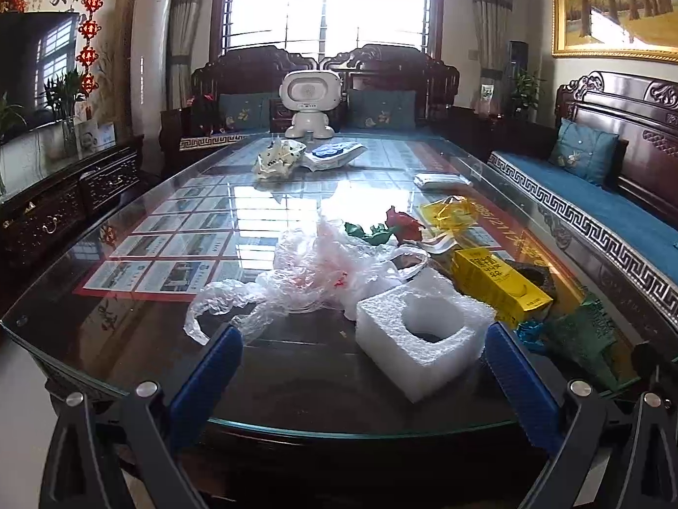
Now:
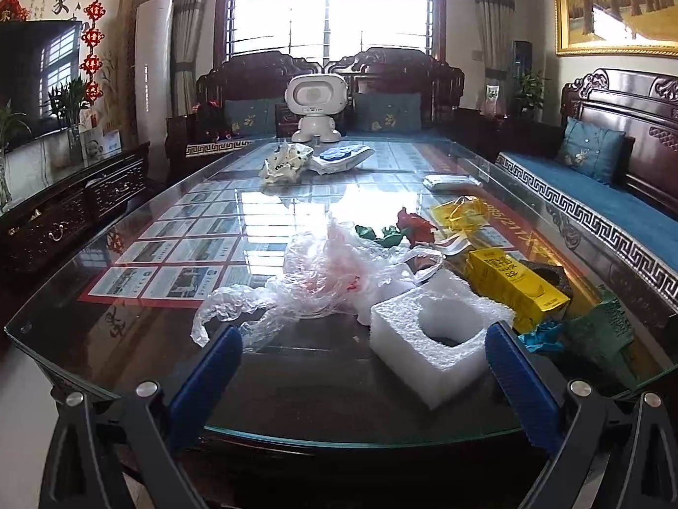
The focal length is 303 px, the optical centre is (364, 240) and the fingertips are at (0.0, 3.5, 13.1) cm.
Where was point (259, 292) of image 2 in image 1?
[250, 287]
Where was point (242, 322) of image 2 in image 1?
[233, 315]
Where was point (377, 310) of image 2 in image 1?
[363, 306]
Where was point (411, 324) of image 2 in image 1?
[394, 320]
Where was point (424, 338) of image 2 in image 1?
[406, 334]
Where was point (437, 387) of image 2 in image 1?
[419, 382]
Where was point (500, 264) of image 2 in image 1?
[485, 263]
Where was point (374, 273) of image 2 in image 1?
[361, 270]
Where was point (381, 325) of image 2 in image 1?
[366, 320]
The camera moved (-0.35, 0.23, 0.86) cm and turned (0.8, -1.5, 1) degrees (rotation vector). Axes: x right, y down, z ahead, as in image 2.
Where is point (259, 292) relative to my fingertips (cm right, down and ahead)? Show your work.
Match in image 1: (250, 287)
Lens distortion: small
With the camera's turn undone = (250, 287) rotated by (-0.8, 1.5, -1) degrees = (260, 293)
Disparity in x = 260 - 259 = 1 px, too small to triangulate
Depth ≈ 25.7 cm
Right of the camera ≈ -9.3 cm
Down from the camera ≈ 4.6 cm
Offset = (right, down, depth) - fingertips = (-9.3, 4.6, 25.7) - (0.0, 3.5, 13.1) = (-9.3, 1.1, 12.6) cm
Would closing now pinch that exact spot? no
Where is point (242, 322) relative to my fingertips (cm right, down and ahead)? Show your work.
Match in image 1: (233, 315)
Lens distortion: too large to triangulate
Depth ≈ 24.9 cm
Right of the camera ≈ -10.9 cm
Down from the camera ≈ 7.3 cm
Offset = (right, down, depth) - fingertips = (-10.9, 7.3, 24.9) - (0.0, 3.5, 13.1) = (-10.9, 3.8, 11.8) cm
Would closing now pinch that exact spot? no
